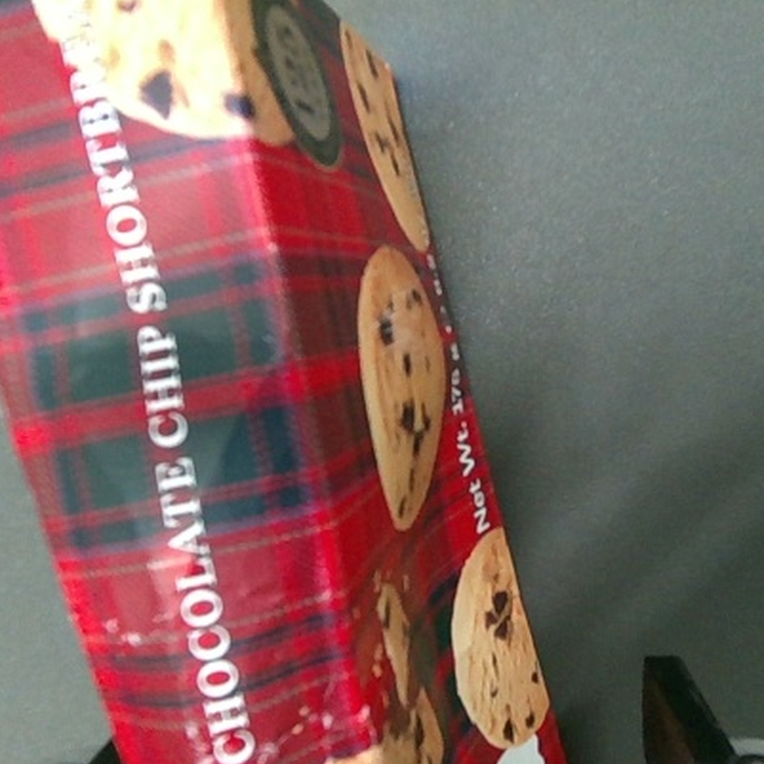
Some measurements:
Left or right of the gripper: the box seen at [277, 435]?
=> left
